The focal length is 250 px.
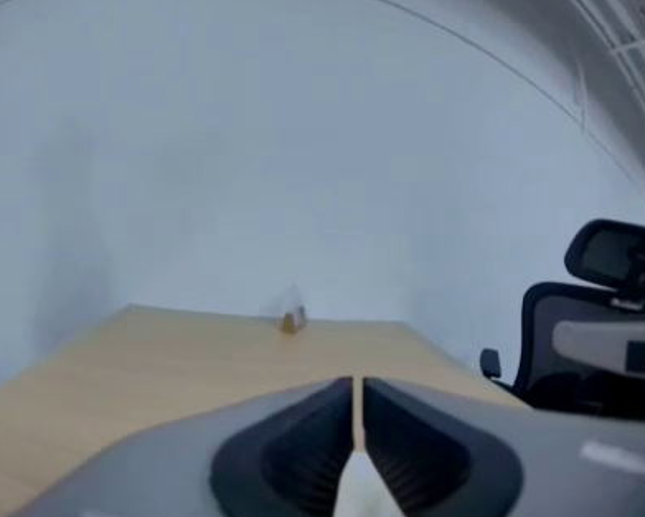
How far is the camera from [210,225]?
0.79 meters

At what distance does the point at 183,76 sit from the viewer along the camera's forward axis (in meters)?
0.72

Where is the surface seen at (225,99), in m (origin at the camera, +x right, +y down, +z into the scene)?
(-0.345, -0.546, 0.758)

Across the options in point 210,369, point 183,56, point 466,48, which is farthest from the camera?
point 466,48

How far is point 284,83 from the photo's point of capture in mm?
788

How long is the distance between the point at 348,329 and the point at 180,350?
0.51 m

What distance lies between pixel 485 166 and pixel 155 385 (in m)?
1.38

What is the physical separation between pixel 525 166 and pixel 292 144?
3.923 ft

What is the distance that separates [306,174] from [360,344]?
58.2 cm

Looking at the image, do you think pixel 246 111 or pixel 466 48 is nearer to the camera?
pixel 246 111

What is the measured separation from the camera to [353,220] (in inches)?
34.40

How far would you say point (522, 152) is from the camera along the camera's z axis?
3.359ft

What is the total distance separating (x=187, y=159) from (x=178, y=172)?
5.2 cm

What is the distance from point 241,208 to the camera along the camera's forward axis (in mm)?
801

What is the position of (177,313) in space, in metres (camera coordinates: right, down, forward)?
(-0.475, 0.176, 0.752)

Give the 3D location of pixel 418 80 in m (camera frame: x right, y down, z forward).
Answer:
(0.394, -0.765, 0.881)

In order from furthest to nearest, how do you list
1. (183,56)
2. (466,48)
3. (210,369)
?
(466,48)
(183,56)
(210,369)

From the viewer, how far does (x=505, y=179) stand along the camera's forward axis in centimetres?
100.3

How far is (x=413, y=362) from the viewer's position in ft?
1.99

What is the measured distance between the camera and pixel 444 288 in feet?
3.18

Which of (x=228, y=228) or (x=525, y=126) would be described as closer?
(x=228, y=228)

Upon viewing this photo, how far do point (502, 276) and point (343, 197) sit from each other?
87.6cm
